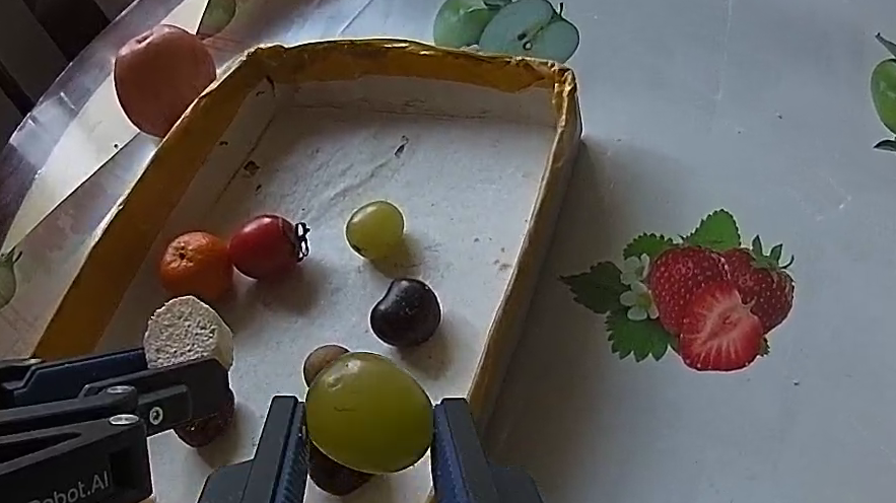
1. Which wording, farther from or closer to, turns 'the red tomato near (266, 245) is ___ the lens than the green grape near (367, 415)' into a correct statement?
Farther from
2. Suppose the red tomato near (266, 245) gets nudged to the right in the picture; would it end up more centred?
Yes
